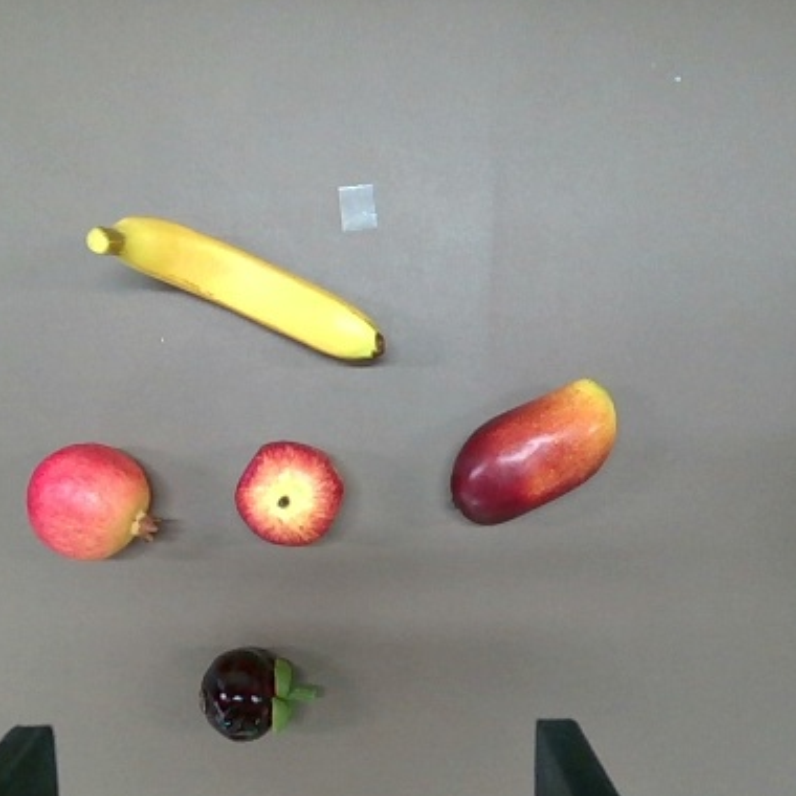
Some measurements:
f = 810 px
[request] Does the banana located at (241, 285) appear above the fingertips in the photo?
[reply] Yes.
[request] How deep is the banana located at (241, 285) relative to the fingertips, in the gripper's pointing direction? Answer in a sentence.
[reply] Projected onto the approach axis, the distance from the fingertips to the banana located at (241, 285) comes to 36.8 centimetres.
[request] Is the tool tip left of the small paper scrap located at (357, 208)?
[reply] yes
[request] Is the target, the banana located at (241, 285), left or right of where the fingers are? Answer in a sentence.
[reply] Relative to the gripper, the banana located at (241, 285) is on the left.
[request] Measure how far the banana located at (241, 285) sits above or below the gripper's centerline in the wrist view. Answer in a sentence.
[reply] From the hand camera's perspective, the banana located at (241, 285) is offset from the gripper centerline by 12.5 centimetres up.
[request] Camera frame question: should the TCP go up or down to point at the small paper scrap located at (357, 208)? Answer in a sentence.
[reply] To line up on the small paper scrap located at (357, 208), the camera view shows the gripper should go up.
